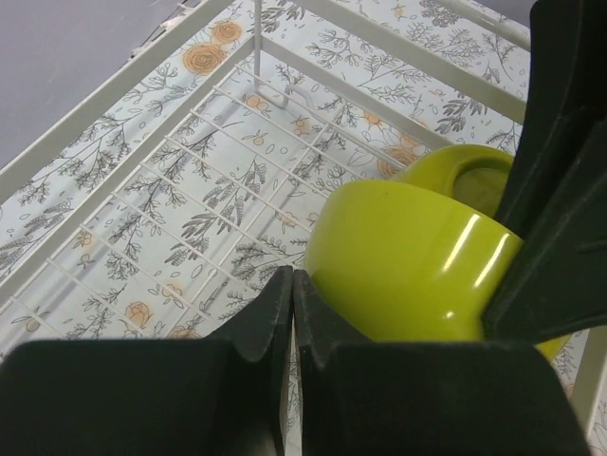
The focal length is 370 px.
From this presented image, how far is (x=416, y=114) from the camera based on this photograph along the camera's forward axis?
0.337 metres

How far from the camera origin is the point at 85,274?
256 millimetres

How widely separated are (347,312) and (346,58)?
29.5 centimetres

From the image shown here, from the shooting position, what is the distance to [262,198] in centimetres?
29.0

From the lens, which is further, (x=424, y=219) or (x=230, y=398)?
(x=424, y=219)

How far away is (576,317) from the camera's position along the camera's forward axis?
10.8cm

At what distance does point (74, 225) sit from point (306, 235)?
0.503 feet

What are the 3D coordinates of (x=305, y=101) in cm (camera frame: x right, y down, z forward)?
(0.9, -11.6, 33.2)

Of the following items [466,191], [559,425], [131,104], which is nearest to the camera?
[559,425]

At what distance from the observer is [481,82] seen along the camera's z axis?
209 millimetres

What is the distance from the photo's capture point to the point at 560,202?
0.106 m

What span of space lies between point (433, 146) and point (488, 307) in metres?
0.177

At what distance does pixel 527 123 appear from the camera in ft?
0.427

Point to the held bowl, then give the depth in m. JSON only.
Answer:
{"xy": [408, 275], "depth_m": 0.123}

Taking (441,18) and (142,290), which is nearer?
(142,290)

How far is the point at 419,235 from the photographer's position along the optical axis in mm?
125

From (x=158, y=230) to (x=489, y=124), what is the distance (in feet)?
0.996

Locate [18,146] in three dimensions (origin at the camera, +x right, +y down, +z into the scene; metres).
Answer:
(-0.227, -0.069, 0.301)
